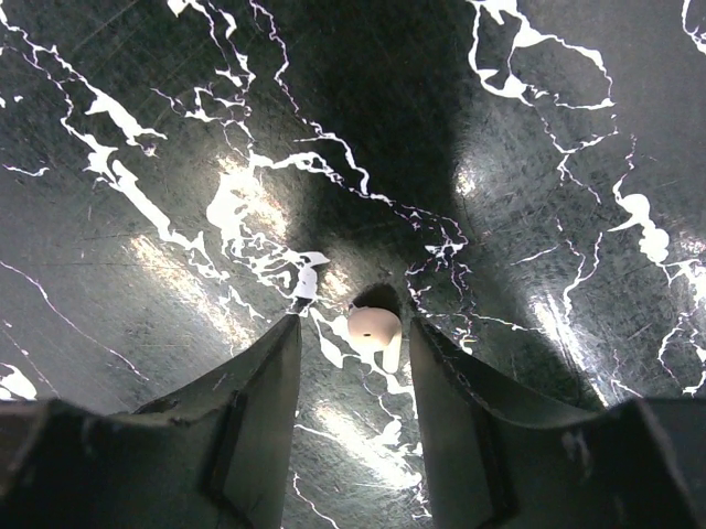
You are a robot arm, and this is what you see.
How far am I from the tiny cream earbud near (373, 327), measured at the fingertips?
That's about 0.3 inches.
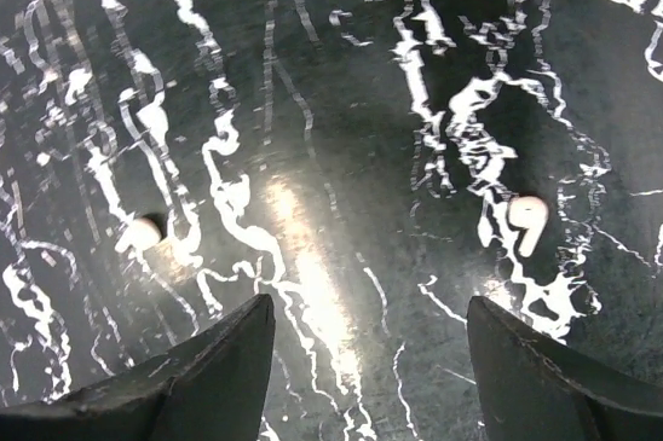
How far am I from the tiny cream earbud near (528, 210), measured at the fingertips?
That's about 4.7 inches.
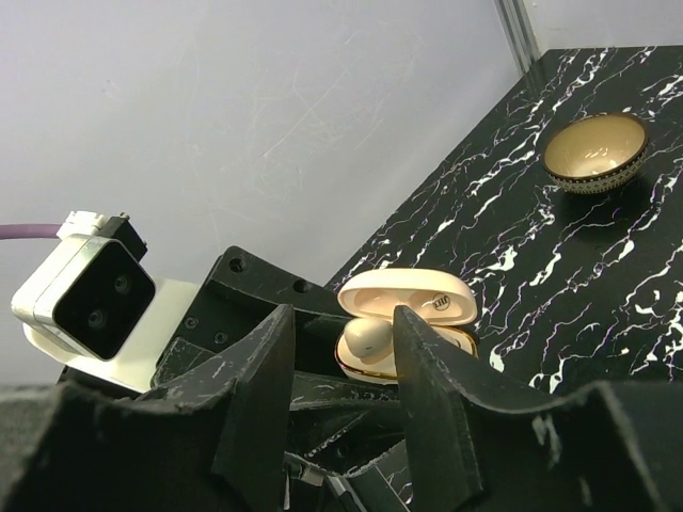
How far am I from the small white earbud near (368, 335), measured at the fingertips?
That's about 0.6 inches.
